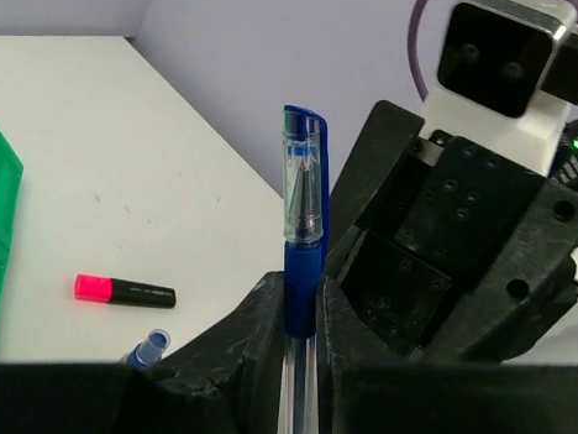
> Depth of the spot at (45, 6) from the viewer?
28.7 in.
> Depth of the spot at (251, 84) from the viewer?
32.7 in.
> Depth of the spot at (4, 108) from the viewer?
24.4 in.
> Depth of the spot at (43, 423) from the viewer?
1.3 in.
